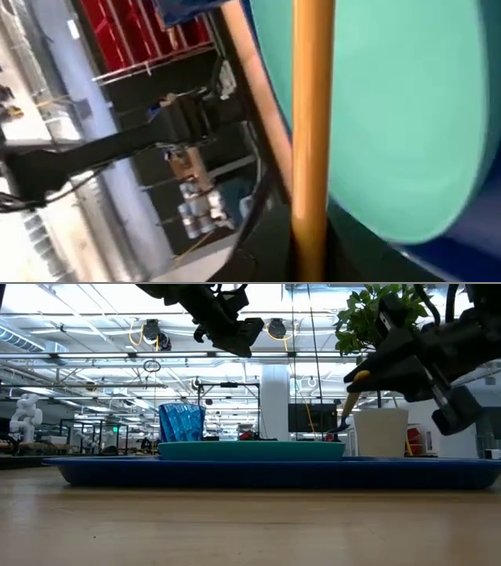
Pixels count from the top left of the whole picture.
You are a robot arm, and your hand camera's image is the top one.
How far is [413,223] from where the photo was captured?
8.40 inches

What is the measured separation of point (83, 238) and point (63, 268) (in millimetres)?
348

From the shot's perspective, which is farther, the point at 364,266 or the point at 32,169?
the point at 32,169

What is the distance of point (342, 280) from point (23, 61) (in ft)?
15.73

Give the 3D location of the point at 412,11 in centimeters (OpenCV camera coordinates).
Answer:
(8.0, -6.4, 18.0)

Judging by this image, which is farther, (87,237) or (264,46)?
(87,237)

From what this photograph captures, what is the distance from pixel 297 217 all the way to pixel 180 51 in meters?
3.85

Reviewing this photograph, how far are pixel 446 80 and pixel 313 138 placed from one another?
5.11 inches

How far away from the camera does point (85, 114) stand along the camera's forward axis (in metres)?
4.18

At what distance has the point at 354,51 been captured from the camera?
0.25 m

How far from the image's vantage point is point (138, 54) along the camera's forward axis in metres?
3.80

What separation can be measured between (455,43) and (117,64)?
4.03 metres

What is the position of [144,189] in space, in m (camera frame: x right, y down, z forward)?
(-1.147, 0.526, 3.999)

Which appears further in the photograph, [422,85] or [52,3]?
[52,3]

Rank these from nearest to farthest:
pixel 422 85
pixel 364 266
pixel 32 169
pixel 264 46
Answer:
pixel 364 266, pixel 422 85, pixel 264 46, pixel 32 169

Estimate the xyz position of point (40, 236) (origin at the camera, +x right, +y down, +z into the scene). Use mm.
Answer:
(-2009, 913, 3493)

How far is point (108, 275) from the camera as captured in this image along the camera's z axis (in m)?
4.09

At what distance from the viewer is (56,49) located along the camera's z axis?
408.9 cm

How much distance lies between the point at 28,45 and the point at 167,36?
1623 mm

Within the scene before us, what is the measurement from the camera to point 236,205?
2.47 metres

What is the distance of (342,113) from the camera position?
0.30m

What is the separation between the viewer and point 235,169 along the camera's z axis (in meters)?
2.67

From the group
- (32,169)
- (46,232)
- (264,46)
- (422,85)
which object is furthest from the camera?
(46,232)
